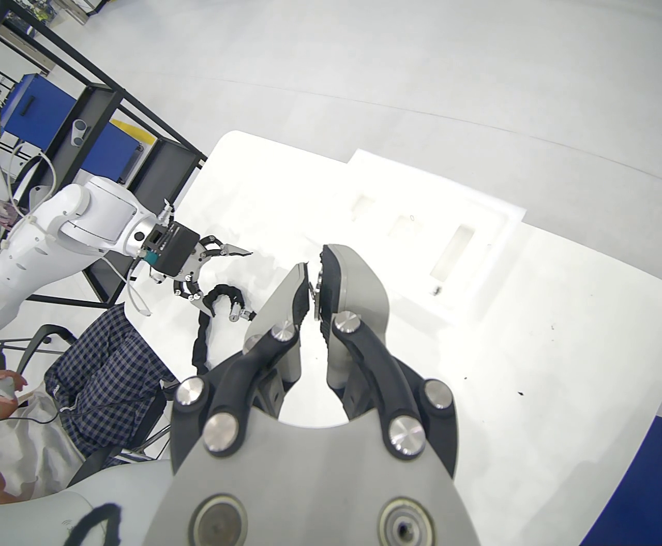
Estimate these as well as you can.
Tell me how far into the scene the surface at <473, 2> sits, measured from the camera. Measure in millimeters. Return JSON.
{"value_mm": 1257}
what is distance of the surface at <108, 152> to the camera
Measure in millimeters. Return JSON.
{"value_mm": 1740}
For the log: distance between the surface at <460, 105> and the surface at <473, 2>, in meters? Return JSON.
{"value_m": 0.782}
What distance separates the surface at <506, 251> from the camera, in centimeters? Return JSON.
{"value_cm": 38.1}
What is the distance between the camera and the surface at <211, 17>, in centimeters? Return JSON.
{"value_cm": 220.5}
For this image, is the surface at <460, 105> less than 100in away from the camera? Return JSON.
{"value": true}
